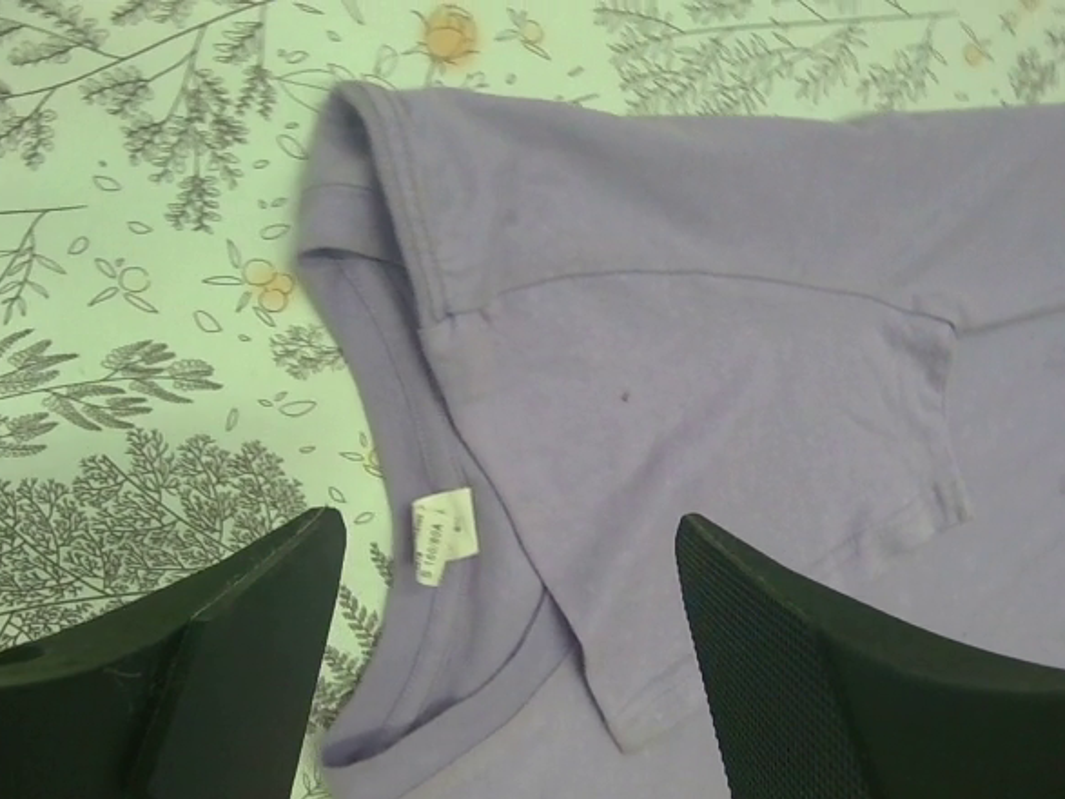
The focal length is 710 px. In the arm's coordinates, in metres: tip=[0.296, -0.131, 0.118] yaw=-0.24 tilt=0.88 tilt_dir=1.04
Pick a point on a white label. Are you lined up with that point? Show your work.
White label: pixel (441, 516)
Where the gripper would land if it went straight down: (409, 480)
Offset right in the image ≈ 0.011 m
Offset up in the image ≈ -0.013 m
Image right, in the arm's axes = (cos(yaw), sin(yaw)) = (cos(-0.24), sin(-0.24)) = (0.971, -0.238)
Image up, in the arm's axes = (-sin(yaw), cos(yaw)) = (0.238, 0.971)
Move = offset right · image right + offset up · image up = 0.011 · (0.971, -0.238) + (-0.013) · (0.238, 0.971) = (0.008, -0.015) m
New position = tip + move = (0.296, -0.131) + (0.008, -0.015) = (0.304, -0.146) m
Length of the move = √(0.008² + (-0.015)²) = 0.017 m
Lined up (within 0.02 m)? 0.017 < 0.02, so yes
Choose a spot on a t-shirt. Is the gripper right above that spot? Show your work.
T-shirt: pixel (610, 327)
Where the gripper would land if it went straight down: (409, 480)
Offset right in the image ≈ 0.073 m
Offset up in the image ≈ 0.055 m
Image right, in the arm's axes = (cos(yaw), sin(yaw)) = (cos(-0.24), sin(-0.24)) = (0.971, -0.238)
Image up, in the arm's axes = (-sin(yaw), cos(yaw)) = (0.238, 0.971)
Move = offset right · image right + offset up · image up = 0.073 · (0.971, -0.238) + 0.055 · (0.238, 0.971) = (0.084, 0.036) m
New position = tip + move = (0.296, -0.131) + (0.084, 0.036) = (0.380, -0.095) m
Length of the move = √(0.084² + 0.036²) = 0.091 m
Lined up (within 0.02 m)? 0.091 ≥ 0.02, so no
